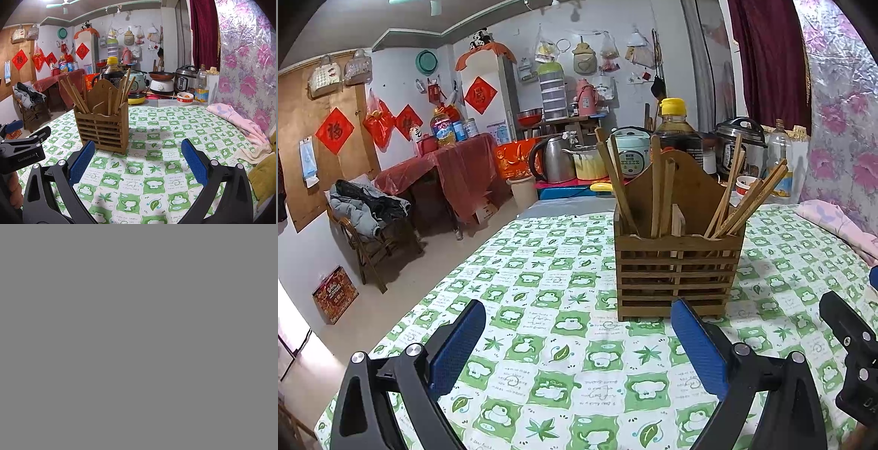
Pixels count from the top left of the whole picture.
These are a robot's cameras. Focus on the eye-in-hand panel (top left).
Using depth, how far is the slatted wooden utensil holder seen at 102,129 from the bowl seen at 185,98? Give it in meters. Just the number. 0.551
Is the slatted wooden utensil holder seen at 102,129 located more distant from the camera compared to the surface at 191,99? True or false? False
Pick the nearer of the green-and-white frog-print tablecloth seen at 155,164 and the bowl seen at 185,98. green-and-white frog-print tablecloth
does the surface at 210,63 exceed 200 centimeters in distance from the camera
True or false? False
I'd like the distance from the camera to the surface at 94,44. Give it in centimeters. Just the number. 207.8
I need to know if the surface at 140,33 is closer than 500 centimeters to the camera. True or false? True
